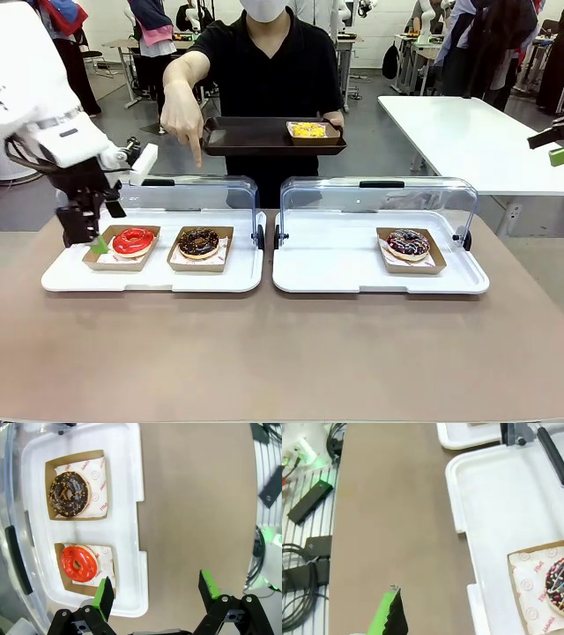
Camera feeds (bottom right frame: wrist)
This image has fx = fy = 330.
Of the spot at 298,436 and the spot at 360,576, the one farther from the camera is the spot at 298,436.
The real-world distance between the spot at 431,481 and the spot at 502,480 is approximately 14cm.
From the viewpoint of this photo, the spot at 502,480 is 60cm away.
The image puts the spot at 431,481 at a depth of 66cm.
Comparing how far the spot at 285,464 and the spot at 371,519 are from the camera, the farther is the spot at 285,464.
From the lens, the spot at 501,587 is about 48cm away.
